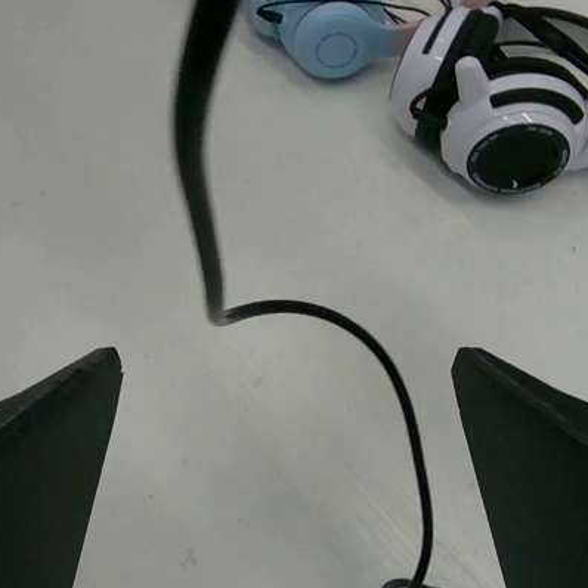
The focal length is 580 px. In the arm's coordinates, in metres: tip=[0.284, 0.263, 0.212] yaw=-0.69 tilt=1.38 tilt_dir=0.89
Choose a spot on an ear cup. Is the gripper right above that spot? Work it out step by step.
Ear cup: pixel (333, 37)
Where the gripper would land: (313, 496)
Offset right in the image: about 0.028 m
Offset up in the image: about 0.328 m
Image right, in the arm's axes = (cos(yaw), sin(yaw)) = (cos(-0.69), sin(-0.69)) = (0.771, -0.637)
Image up, in the arm's axes = (-sin(yaw), cos(yaw)) = (0.637, 0.771)
Move = offset right * image right + offset up * image up = 0.028 * (0.771, -0.637) + 0.328 * (0.637, 0.771) = (0.231, 0.235) m
Target = tip + move = (0.284, 0.263) + (0.231, 0.235) = (0.515, 0.498) m
Length of the move = sqrt(0.231^2 + 0.235^2) = 0.330 m
Lined up (within 0.02 m)? 0.330 >= 0.02, so no
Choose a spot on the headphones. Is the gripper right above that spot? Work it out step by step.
Headphones: pixel (510, 121)
Where the gripper would land: (313, 496)
Offset right in the image: about 0.134 m
Offset up in the image: about 0.207 m
Image right, in the arm's axes = (cos(yaw), sin(yaw)) = (cos(-0.69), sin(-0.69)) = (0.771, -0.637)
Image up, in the arm's axes = (-sin(yaw), cos(yaw)) = (0.637, 0.771)
Move = offset right * image right + offset up * image up = 0.134 * (0.771, -0.637) + 0.207 * (0.637, 0.771) = (0.235, 0.074) m
Target = tip + move = (0.284, 0.263) + (0.235, 0.074) = (0.519, 0.337) m
Length of the move = sqrt(0.235^2 + 0.074^2) = 0.246 m
Lined up (within 0.02 m)? 0.246 >= 0.02, so no
